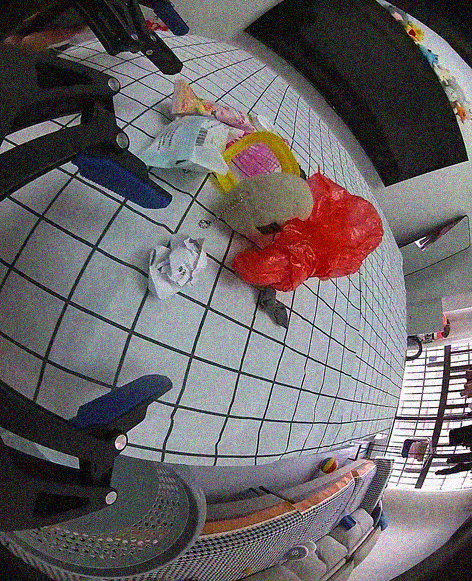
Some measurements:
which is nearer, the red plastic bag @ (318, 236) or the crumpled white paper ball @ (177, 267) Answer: The crumpled white paper ball.
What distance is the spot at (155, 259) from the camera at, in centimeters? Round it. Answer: About 13 cm.
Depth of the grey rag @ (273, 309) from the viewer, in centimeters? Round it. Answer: About 19 cm.
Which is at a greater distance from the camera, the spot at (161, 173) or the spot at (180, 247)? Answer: The spot at (161, 173).
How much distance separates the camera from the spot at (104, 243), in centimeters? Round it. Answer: About 13 cm.
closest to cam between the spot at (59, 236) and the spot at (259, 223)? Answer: The spot at (59, 236).
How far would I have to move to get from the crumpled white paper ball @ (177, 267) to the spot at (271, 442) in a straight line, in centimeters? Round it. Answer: About 19 cm.
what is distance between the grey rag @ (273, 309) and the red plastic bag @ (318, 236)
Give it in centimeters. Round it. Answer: About 7 cm.
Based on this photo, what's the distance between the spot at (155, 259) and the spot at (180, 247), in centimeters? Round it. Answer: About 2 cm.
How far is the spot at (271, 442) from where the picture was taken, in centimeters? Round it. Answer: About 18 cm.
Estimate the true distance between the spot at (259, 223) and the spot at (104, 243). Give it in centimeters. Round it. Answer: About 11 cm.
